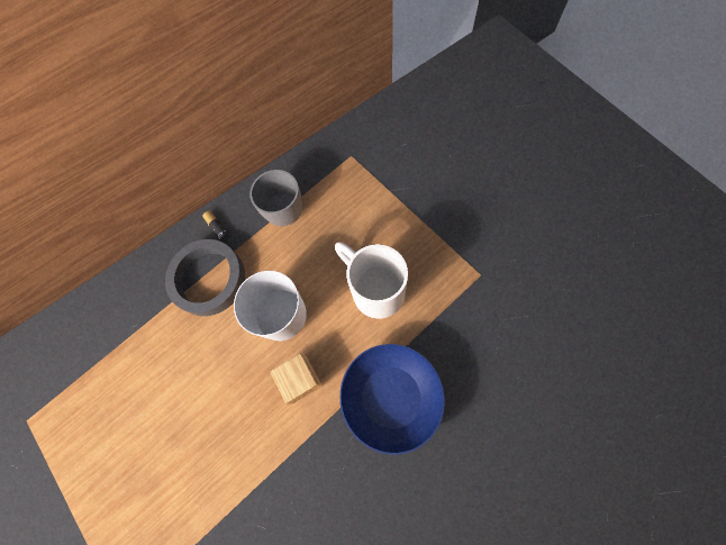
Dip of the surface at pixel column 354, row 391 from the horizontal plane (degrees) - 49°
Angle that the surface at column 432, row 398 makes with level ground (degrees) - 52°
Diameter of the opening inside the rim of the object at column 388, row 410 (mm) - 111 millimeters
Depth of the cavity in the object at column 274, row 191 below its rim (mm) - 51 millimeters
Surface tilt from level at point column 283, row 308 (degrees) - 0°
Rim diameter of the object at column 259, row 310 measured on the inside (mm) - 73 millimeters
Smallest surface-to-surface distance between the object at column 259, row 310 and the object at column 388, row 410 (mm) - 78 millimeters
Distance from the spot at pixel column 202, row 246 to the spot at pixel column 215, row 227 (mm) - 36 millimeters
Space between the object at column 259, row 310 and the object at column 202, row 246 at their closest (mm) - 31 millimeters
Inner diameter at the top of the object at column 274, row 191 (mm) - 60 millimeters
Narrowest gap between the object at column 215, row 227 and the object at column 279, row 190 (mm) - 55 millimeters
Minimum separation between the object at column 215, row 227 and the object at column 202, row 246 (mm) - 5 millimeters
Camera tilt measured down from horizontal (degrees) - 73°
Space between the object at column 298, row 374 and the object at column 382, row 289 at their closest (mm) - 88 millimeters
